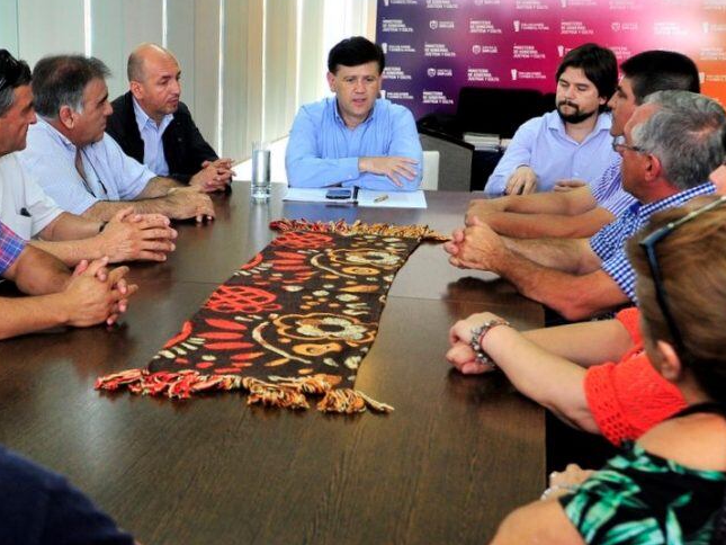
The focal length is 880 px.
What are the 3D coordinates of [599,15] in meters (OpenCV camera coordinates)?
(2.45, -2.67, 9.15)

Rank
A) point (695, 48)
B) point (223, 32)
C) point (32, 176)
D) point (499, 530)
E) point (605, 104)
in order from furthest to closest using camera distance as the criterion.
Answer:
1. point (695, 48)
2. point (223, 32)
3. point (605, 104)
4. point (32, 176)
5. point (499, 530)

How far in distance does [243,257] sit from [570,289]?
0.91m

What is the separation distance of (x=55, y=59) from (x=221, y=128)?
14.1 ft

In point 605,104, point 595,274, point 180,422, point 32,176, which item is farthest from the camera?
point 605,104

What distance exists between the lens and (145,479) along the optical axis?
1216 millimetres

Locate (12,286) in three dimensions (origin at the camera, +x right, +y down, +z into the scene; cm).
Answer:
(-87, 4, 218)

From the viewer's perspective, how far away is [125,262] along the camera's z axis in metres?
2.42

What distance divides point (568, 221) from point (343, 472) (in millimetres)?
2140

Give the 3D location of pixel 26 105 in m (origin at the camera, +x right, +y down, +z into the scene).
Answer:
(-0.96, -0.48, 2.50)

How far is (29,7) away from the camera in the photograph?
13.5 ft

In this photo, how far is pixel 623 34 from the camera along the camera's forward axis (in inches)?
360

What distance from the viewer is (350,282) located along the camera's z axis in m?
2.25

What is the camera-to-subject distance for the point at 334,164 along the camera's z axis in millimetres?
3734

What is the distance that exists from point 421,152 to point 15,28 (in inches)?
76.5

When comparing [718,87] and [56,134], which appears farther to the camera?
[718,87]

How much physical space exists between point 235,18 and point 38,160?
201 inches

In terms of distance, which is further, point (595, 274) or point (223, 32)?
point (223, 32)

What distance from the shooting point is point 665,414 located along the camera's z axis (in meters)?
1.37

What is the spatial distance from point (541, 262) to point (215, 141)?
5180 millimetres

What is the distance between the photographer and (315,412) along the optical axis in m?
1.46

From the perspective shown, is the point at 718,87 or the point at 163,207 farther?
the point at 718,87

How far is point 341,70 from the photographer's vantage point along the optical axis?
4.03m
